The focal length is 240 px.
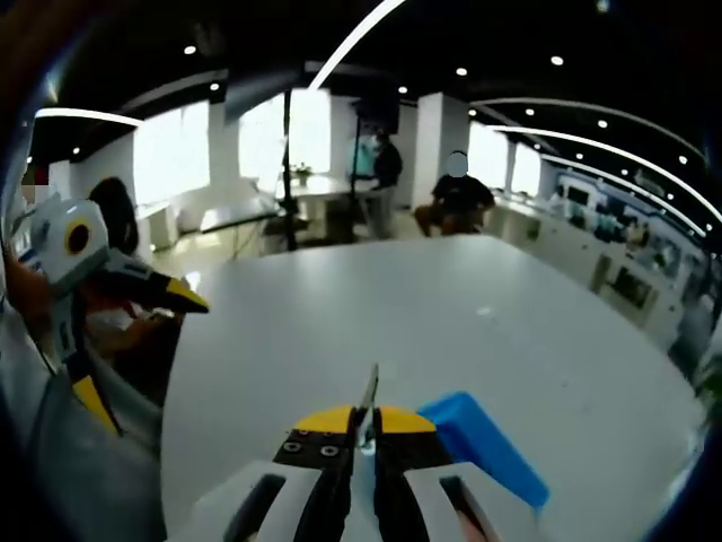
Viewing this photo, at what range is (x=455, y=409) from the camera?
9.53 inches

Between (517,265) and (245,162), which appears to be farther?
(245,162)

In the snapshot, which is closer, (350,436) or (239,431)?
(350,436)

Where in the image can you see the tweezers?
(367, 412)

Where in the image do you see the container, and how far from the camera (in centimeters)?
[485,446], 19.8 centimeters

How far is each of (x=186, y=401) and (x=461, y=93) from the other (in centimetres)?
445.0

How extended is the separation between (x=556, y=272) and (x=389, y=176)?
1912mm

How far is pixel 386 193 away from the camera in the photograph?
2.233 meters

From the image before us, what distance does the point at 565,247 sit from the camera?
5.580ft

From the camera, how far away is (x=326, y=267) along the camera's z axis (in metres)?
0.628

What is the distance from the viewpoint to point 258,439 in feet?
0.727

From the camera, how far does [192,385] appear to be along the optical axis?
269mm

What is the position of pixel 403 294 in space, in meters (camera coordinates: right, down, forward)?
(0.087, 0.012, 0.523)

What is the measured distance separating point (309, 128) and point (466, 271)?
3973mm

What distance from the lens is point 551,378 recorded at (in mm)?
297

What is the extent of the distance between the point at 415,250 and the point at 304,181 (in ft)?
8.210

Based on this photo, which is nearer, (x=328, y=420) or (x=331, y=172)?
(x=328, y=420)

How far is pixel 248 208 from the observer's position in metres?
0.805

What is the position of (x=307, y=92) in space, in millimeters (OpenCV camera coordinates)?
(-948, -3320, 2954)
